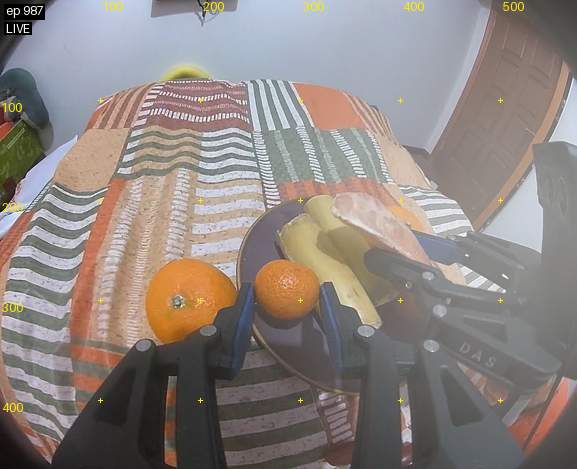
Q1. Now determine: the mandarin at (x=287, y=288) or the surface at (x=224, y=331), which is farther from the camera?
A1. the mandarin at (x=287, y=288)

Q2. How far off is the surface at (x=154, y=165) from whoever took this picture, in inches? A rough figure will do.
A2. 9in

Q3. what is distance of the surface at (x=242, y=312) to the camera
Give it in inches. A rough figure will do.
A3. 4in

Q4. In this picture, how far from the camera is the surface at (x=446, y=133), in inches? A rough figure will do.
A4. 59in

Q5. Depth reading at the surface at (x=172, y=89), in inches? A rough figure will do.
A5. 12in

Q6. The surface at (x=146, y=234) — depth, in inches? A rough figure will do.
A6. 7in

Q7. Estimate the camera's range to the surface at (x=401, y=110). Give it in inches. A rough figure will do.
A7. 54in

